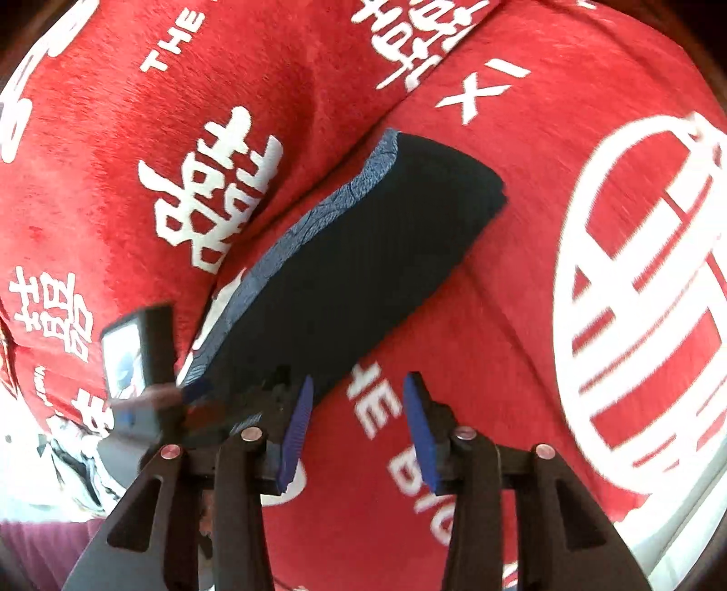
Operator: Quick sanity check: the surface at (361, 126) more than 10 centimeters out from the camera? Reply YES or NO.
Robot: YES
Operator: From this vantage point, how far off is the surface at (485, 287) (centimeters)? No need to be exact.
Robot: about 19 centimeters
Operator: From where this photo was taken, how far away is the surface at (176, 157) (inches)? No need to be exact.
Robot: about 9 inches
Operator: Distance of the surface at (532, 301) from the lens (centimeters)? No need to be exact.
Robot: about 17 centimeters
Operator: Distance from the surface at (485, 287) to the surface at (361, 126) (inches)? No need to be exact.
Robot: about 10 inches
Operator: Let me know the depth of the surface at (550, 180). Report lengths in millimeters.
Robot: about 171 millimeters
